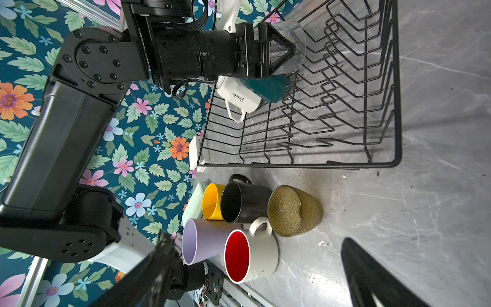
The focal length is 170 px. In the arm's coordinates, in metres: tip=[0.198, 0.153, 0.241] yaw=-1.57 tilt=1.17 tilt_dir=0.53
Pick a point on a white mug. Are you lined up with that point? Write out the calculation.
White mug: pixel (251, 246)
Where the gripper would land, going straight down: (387, 240)
Error right in the picture ≈ -0.188 m
Error up in the picture ≈ -0.010 m
Picture right, in the arm's axes = (cos(yaw), sin(yaw)) = (cos(-1.57), sin(-1.57)) = (0.001, -1.000)
Picture up, in the arm's axes = (-sin(yaw), cos(yaw)) = (1.000, 0.001)
Move = error right * picture right + error up * picture up = -0.188 * (0.001, -1.000) + (-0.010) * (1.000, 0.001) = (-0.010, 0.188) m
New position = tip + move = (0.198, 0.153) + (-0.010, 0.188) = (0.188, 0.341) m
Length of the move = sqrt((-0.010)^2 + 0.188^2) = 0.188 m
Lined up (within 0.02 m)? 0.188 >= 0.02, so no
